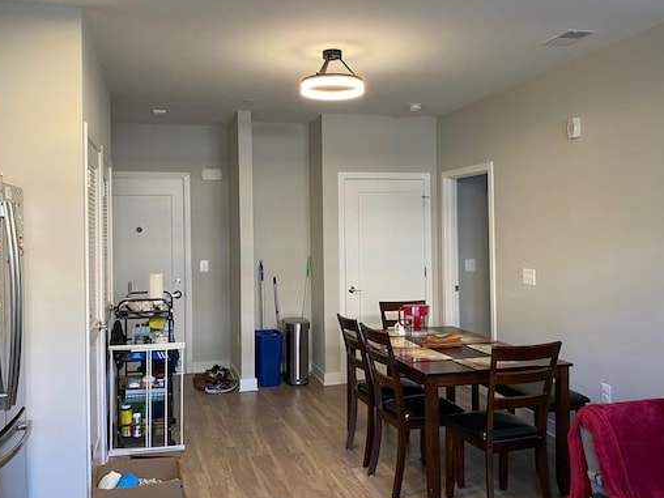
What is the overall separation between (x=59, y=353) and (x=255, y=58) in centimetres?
218

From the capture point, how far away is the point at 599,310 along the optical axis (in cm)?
386

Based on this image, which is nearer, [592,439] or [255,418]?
[592,439]

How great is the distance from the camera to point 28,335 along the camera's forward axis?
288 cm

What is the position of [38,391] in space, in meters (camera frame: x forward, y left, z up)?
(2.91, 1.46, -0.71)

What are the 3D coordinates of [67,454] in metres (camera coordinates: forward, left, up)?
(2.94, 1.33, -1.03)

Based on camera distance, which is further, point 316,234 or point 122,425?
point 316,234

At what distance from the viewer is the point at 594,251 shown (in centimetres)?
389

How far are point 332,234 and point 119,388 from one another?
258 centimetres

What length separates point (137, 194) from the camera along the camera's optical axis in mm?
6079

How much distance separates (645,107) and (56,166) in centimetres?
328

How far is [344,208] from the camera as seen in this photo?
19.2 ft

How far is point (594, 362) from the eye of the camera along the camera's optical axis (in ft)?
12.8

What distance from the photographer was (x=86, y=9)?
9.67 feet

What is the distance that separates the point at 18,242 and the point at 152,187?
3.51 m

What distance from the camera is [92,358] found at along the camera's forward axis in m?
3.29

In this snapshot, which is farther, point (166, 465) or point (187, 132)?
point (187, 132)

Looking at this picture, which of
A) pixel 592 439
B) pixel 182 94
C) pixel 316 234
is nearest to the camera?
pixel 592 439

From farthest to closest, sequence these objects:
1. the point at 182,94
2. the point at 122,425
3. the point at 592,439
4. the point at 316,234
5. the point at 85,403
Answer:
the point at 316,234, the point at 182,94, the point at 122,425, the point at 85,403, the point at 592,439

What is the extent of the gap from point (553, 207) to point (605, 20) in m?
1.40

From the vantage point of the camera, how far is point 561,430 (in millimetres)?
3313

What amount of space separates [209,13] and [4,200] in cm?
138

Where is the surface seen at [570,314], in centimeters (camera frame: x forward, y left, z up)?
(413, -165, -45)
